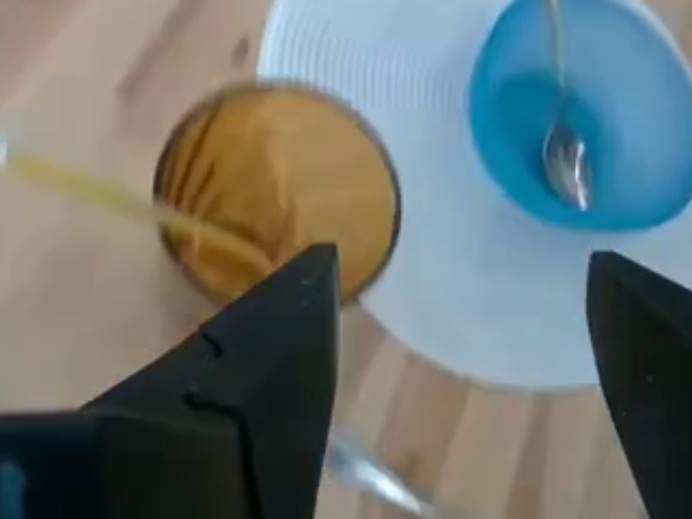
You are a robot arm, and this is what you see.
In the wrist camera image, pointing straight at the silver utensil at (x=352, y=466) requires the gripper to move down.
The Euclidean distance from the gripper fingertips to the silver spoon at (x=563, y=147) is 391 mm.
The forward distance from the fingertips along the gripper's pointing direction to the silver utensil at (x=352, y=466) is 198 mm.
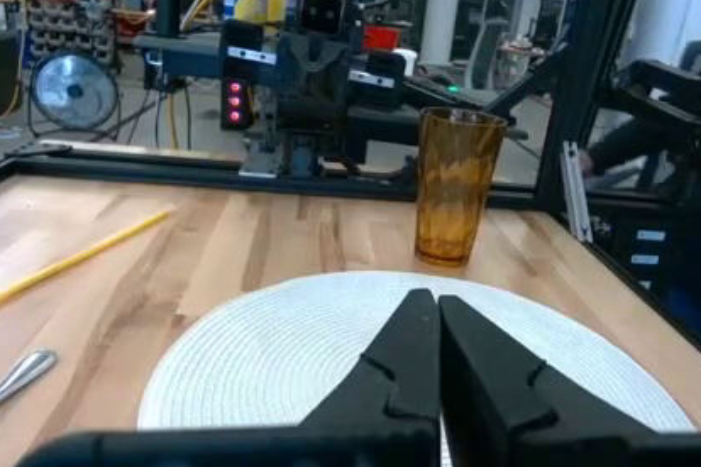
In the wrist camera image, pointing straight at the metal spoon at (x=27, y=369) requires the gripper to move down.
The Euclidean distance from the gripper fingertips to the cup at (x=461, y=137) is 403 mm.
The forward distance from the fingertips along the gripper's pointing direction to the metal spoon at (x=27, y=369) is 171 mm.
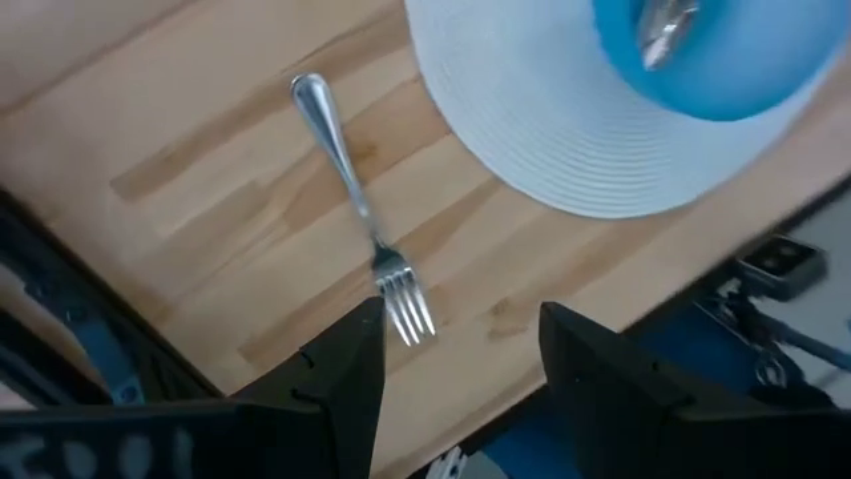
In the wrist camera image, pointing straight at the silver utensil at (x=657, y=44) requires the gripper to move up.
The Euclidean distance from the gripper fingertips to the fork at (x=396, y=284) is 214 mm.
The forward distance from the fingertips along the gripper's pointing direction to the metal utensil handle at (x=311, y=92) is 186 mm.
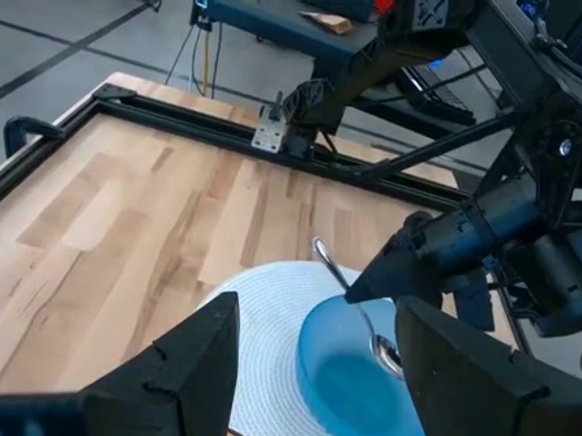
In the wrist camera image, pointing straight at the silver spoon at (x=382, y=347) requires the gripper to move down.
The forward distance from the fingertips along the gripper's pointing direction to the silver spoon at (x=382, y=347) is 281 mm.
